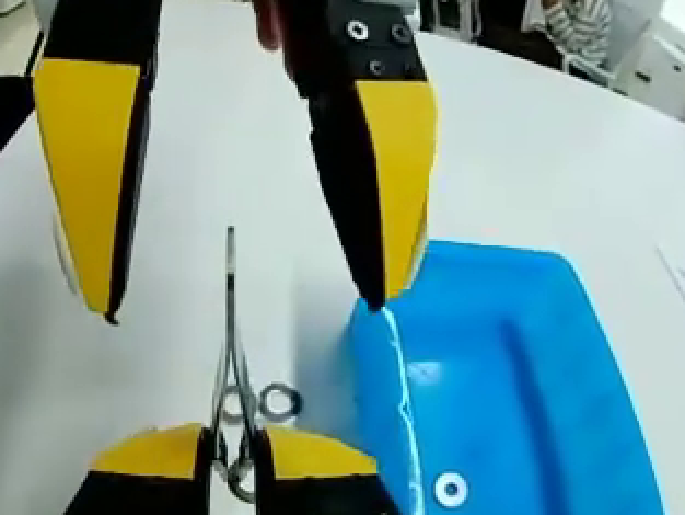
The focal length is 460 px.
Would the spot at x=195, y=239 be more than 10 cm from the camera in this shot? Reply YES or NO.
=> YES
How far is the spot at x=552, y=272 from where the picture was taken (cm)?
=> Depth: 23.5 cm.
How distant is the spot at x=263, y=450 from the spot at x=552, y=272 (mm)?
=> About 190 mm apart.
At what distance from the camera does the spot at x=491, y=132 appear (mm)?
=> Estimated at 449 mm.
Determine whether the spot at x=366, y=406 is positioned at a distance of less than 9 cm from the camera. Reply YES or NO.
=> NO
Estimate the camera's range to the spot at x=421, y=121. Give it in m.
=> It's roughly 0.101 m from the lens.
